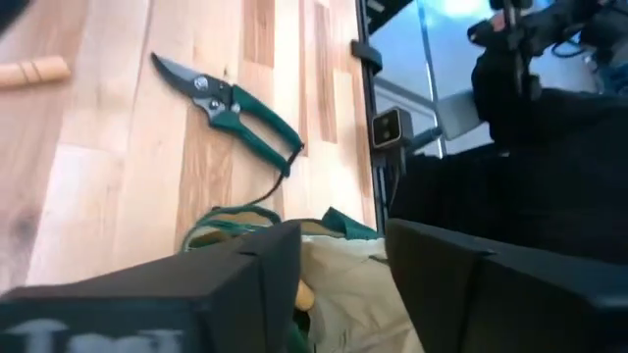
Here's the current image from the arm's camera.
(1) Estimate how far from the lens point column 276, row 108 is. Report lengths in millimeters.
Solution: 359 mm
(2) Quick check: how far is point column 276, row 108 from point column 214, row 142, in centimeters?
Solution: 8.7 cm
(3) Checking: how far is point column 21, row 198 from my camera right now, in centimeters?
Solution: 21.5 cm
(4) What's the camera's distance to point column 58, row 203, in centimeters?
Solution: 22.6 cm
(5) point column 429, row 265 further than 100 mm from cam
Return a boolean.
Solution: False
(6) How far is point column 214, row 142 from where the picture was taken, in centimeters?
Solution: 30.6 cm
